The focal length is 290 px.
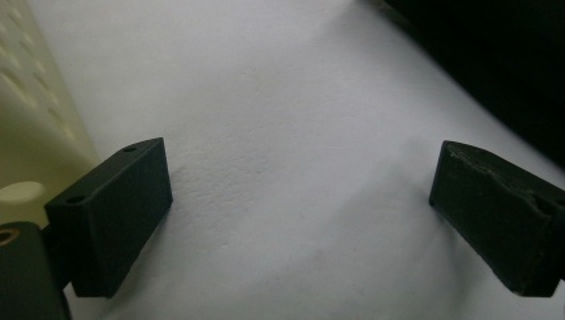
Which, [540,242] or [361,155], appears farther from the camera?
[361,155]

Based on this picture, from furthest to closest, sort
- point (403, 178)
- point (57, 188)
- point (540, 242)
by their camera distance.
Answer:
point (403, 178)
point (57, 188)
point (540, 242)

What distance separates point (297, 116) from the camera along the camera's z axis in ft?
0.370

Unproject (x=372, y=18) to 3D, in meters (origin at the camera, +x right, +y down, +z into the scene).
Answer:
(0.043, -0.068, 0.138)

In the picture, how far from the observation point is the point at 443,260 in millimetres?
91

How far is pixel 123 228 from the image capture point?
0.219ft

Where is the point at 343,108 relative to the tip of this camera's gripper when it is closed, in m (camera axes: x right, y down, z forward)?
(0.014, -0.022, 0.003)

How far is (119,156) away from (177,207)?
28mm

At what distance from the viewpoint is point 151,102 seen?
11.4 centimetres

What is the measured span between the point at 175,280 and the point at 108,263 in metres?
0.030

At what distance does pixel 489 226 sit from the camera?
0.225 feet

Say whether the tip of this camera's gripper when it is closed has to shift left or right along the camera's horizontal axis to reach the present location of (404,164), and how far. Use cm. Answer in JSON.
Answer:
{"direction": "right", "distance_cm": 3.5}

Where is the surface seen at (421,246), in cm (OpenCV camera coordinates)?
(4.5, 2.8, 9.3)

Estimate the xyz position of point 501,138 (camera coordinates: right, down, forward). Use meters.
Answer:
(0.085, -0.009, 0.112)

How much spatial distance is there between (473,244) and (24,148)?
11.3 cm

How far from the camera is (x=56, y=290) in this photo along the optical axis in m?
0.045

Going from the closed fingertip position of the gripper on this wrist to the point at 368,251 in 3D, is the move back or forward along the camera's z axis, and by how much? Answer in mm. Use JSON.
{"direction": "back", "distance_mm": 20}

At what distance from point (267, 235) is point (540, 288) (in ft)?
0.222

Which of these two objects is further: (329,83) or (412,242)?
(329,83)

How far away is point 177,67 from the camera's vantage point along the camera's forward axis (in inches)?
4.77

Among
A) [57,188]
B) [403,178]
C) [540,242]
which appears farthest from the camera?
[403,178]

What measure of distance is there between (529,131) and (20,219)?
0.577 ft

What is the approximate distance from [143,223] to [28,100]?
0.040 meters

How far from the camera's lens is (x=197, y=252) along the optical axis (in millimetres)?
91

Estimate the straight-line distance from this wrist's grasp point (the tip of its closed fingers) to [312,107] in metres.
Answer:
0.023

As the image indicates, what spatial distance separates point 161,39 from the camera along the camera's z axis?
127 mm

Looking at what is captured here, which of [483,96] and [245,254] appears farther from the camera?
[483,96]
